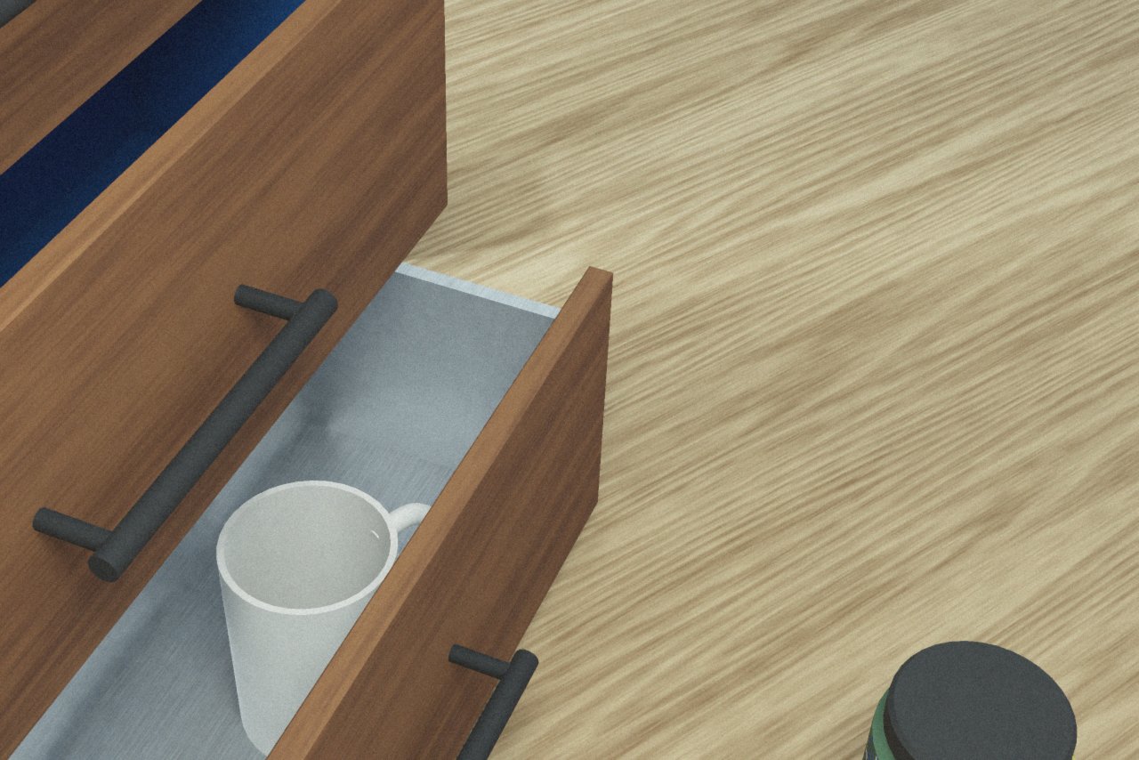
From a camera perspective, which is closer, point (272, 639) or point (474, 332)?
point (272, 639)

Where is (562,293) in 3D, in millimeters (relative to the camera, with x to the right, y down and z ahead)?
(-4, -52, 1032)

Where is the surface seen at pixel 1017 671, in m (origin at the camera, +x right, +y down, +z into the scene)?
(0.174, 0.113, 0.664)

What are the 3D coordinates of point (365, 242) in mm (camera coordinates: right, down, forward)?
(-87, -58, 724)

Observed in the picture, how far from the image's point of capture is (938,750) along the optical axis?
2.084 feet

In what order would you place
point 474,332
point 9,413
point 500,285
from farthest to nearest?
point 500,285
point 474,332
point 9,413

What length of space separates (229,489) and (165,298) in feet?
0.942

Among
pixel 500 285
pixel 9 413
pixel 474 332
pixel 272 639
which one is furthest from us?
pixel 500 285

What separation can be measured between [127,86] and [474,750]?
0.364 meters

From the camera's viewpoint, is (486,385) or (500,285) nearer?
(486,385)

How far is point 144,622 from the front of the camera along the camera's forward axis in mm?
806

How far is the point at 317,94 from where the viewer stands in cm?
64.1

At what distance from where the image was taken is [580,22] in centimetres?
126.5

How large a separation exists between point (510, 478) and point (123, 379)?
205mm

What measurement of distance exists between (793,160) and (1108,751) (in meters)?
0.482

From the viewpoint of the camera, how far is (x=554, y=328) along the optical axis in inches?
29.78

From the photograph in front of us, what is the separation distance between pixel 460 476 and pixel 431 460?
0.223 meters

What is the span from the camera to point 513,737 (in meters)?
0.792

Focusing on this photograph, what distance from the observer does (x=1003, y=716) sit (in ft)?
2.126

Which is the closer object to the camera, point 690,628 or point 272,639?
point 272,639

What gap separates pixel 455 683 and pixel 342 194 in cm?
21.5

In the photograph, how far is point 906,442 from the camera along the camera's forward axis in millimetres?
947

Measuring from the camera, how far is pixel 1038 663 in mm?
835
